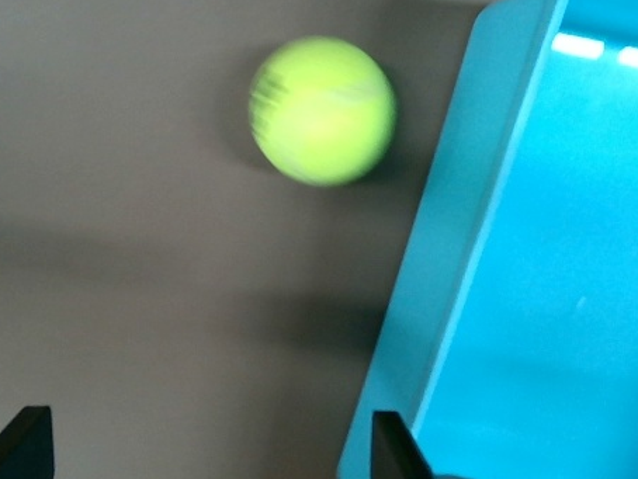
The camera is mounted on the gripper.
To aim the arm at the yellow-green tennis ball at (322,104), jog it 4.0 centimetres right and 10.1 centimetres up.
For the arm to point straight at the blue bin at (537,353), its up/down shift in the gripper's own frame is 3.8 centimetres down.
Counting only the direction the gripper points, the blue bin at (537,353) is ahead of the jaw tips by 15.8 centimetres.
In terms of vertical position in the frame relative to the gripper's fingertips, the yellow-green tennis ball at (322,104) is further up.
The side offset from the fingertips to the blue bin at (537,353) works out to 18.5 centimetres right.
